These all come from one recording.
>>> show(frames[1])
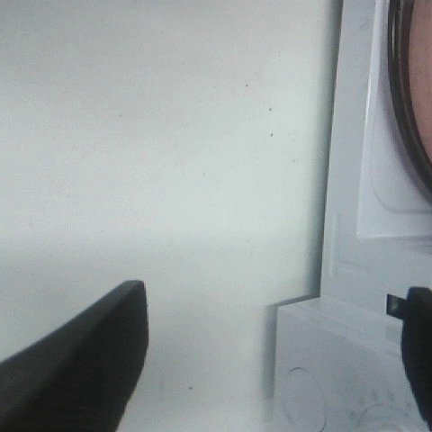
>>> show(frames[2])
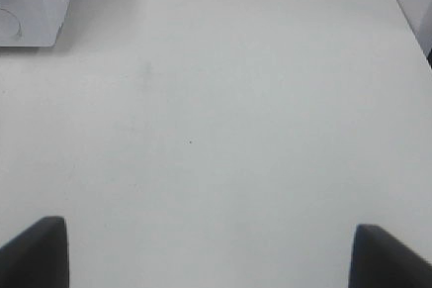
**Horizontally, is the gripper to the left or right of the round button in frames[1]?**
left

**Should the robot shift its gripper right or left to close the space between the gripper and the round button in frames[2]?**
left

